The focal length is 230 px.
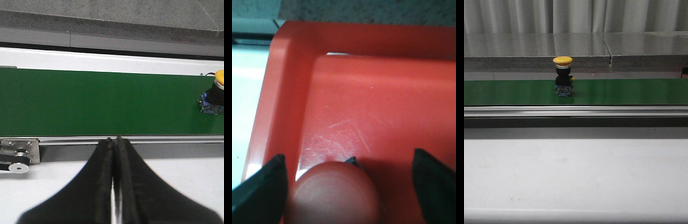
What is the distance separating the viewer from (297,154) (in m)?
0.17

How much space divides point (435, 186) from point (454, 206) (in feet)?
0.05

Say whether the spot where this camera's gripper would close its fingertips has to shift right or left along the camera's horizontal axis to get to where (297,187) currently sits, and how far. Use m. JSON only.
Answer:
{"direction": "left", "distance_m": 0.023}

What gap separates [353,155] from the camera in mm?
168

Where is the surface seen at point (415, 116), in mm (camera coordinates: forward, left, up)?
(168, -52, -3)

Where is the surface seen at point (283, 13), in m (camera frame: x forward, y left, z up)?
(0.133, 0.035, 0.057)

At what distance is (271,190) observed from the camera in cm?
9.5

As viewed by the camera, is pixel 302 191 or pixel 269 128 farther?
pixel 269 128

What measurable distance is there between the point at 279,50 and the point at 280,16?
0.03 metres

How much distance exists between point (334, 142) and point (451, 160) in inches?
3.26

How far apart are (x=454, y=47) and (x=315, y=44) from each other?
0.323 ft

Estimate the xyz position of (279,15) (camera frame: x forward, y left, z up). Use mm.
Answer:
(136, 38, 57)

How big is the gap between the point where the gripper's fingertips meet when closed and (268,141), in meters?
0.06

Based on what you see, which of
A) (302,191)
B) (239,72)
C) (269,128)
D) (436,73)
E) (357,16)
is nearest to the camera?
(302,191)

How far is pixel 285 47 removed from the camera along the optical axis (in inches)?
6.41

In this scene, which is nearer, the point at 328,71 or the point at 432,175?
the point at 432,175

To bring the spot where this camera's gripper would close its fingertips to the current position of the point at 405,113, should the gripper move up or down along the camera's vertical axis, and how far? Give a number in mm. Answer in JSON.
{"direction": "up", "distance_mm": 28}

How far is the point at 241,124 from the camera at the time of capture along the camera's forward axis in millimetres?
187

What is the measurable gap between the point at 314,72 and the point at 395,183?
104 mm

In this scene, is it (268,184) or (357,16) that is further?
(357,16)

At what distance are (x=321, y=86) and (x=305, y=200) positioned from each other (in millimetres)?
108

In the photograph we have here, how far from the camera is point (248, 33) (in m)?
0.20

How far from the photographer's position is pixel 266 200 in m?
0.09

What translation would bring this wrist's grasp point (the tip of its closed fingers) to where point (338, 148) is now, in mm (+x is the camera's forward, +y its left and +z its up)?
(54, 8, 2)

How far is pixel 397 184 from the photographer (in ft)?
0.52

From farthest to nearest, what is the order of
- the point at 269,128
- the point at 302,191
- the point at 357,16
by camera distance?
the point at 269,128
the point at 357,16
the point at 302,191

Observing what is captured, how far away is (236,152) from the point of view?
18.3 cm
